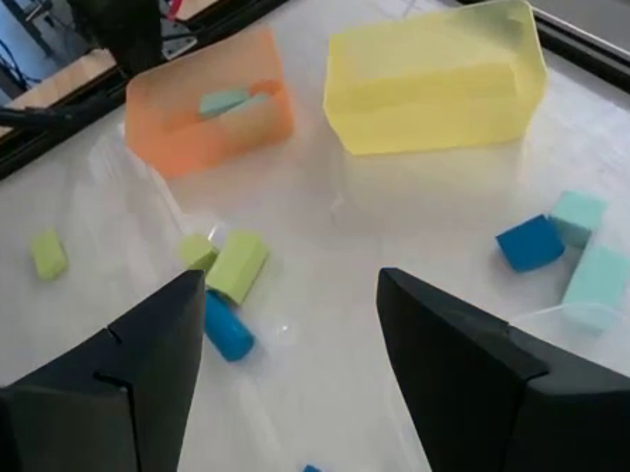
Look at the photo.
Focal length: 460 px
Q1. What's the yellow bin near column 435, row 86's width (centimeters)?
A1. 19cm

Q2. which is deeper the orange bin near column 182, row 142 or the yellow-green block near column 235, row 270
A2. It would be the orange bin.

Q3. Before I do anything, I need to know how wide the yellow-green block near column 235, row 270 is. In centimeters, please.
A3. Looks like 4cm.

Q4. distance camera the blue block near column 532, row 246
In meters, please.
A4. It's about 0.34m away.

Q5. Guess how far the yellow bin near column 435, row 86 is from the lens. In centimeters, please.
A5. 48cm from the camera.

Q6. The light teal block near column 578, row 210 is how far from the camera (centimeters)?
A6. 34cm, roughly.

